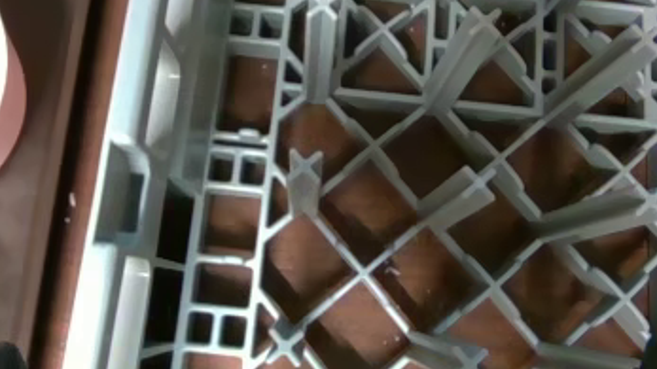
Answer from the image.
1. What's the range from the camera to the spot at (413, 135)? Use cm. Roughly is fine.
28
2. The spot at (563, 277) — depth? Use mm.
269
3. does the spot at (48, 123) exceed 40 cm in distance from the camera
No.
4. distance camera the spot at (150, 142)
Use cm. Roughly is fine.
20
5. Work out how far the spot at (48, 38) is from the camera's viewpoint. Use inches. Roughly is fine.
11
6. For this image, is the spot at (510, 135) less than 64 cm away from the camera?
Yes.
